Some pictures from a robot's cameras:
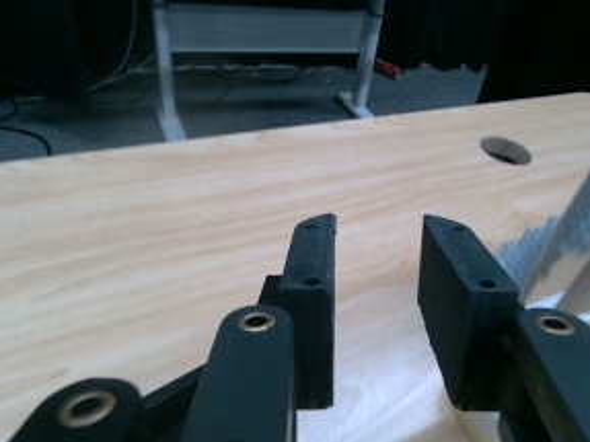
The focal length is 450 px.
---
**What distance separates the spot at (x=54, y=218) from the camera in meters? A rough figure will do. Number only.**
0.28

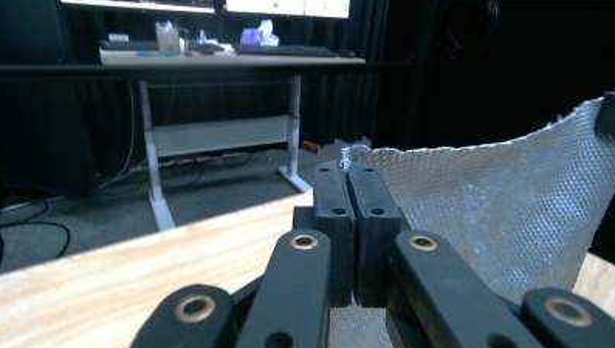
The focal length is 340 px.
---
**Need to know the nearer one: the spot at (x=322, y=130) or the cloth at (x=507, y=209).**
cloth at (x=507, y=209)

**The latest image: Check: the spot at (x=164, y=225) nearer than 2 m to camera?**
yes

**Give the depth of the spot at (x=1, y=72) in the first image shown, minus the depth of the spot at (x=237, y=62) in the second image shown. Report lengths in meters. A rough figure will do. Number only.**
0.35

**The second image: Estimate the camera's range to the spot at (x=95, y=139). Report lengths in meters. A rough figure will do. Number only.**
1.71

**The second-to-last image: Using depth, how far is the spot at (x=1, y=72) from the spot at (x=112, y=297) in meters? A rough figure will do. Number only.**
1.52

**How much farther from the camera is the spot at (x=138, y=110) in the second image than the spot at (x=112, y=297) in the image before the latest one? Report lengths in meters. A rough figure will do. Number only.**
1.50

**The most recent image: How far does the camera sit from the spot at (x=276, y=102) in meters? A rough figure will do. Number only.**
2.16

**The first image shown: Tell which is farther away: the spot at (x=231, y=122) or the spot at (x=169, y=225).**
spot at (x=231, y=122)

